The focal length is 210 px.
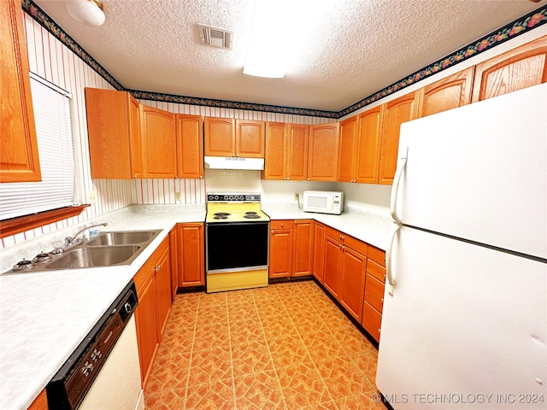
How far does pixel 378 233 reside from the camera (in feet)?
6.72

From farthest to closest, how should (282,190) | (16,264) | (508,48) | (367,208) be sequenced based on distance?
(282,190), (367,208), (508,48), (16,264)

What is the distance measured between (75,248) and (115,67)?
174 centimetres

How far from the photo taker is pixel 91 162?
186 centimetres

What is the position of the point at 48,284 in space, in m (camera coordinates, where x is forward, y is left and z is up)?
(0.97, 1.02, -0.36)

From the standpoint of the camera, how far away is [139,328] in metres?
1.27

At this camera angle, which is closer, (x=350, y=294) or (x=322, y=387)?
(x=322, y=387)

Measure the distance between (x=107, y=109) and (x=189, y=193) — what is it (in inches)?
52.6

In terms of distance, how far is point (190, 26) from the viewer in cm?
148

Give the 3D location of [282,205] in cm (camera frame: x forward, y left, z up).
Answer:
(331, -14, -1)

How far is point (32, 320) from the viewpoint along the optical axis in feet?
2.44

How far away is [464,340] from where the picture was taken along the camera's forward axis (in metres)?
0.90

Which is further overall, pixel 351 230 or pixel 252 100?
pixel 252 100

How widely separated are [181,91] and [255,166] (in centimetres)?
126

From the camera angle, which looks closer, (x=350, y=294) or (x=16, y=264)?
(x=16, y=264)

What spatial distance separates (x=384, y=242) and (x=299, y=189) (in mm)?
1775

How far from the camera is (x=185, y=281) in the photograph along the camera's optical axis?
2.51m

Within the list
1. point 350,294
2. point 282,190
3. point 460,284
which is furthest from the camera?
point 282,190

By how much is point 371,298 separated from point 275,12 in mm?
2189

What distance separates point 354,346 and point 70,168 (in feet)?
8.76

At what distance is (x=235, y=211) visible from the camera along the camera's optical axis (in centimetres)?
302

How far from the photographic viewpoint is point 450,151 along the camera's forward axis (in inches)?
37.3

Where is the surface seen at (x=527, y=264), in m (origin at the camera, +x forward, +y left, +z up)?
(0.71, -0.84, -0.20)
